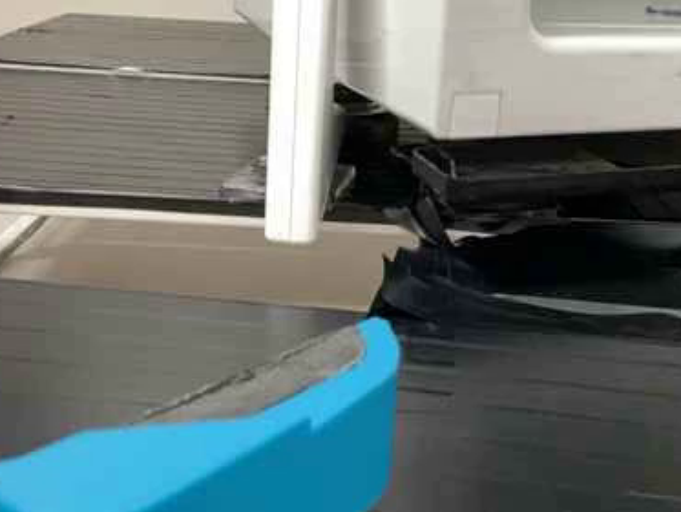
pixel (283,42) distance to camera (centimetres) = 29
pixel (618,456) distance from viewpoint (centimetres) = 20
pixel (64,202) vs pixel (132,399) farther = pixel (64,202)
lens-to-pixel (221,189) distance (centimetres) = 36
pixel (168,94) distance from viewpoint (centimetres) = 53
pixel (391,213) camera depth (centimetres) = 34
